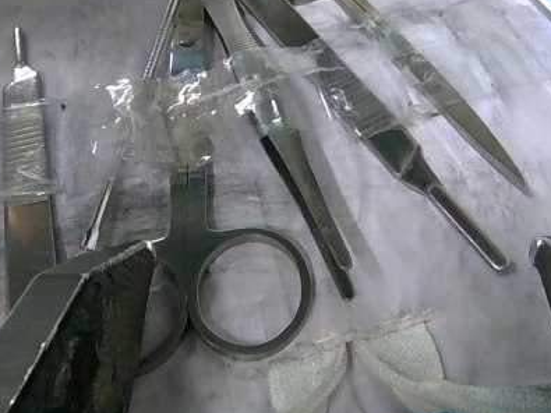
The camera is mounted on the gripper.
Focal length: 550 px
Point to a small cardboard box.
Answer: The camera can't see the small cardboard box from here.
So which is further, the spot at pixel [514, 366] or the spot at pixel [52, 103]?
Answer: The spot at pixel [52, 103].
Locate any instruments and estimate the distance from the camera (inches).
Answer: [297, 169], 4.5 in
